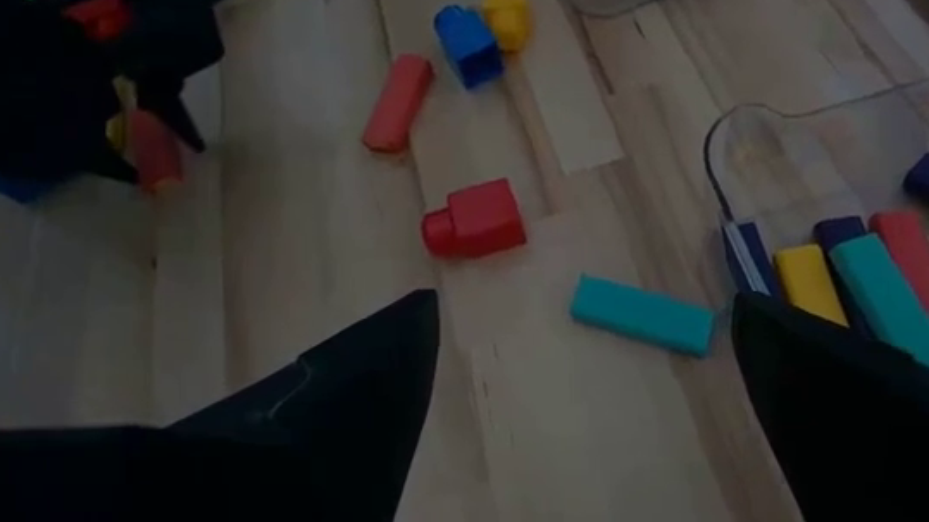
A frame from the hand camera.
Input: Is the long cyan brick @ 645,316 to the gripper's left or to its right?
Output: right
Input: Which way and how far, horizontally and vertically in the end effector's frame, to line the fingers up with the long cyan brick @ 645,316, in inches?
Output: 1.9 in to the right, 4.0 in down
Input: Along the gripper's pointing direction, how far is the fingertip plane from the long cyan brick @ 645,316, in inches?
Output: 6.7 in
